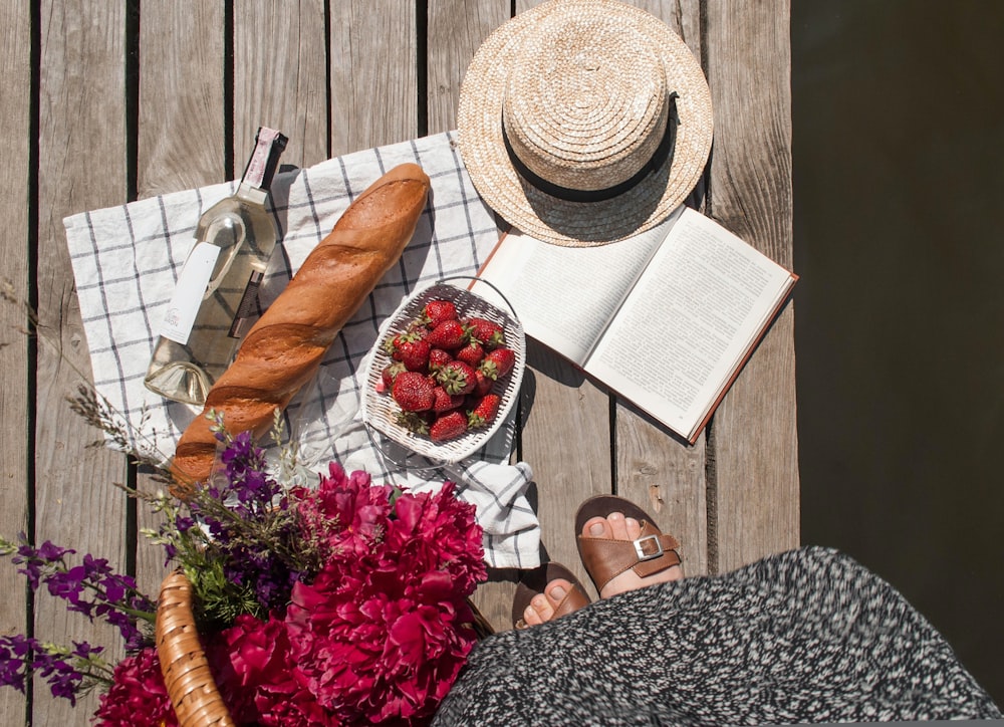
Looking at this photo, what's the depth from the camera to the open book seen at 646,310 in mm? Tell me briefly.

About 974 millimetres.

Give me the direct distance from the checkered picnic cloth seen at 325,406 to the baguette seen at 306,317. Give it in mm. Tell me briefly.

About 117 millimetres apart.

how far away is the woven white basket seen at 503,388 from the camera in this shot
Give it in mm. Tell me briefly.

Estimated at 951 millimetres.

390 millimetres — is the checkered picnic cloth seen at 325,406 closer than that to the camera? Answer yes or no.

No

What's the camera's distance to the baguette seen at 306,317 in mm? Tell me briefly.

900 millimetres, roughly.

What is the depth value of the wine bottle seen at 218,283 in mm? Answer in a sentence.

I'd say 908 millimetres.

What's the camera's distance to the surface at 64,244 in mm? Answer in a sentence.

The camera is 991 millimetres from the surface at 64,244.

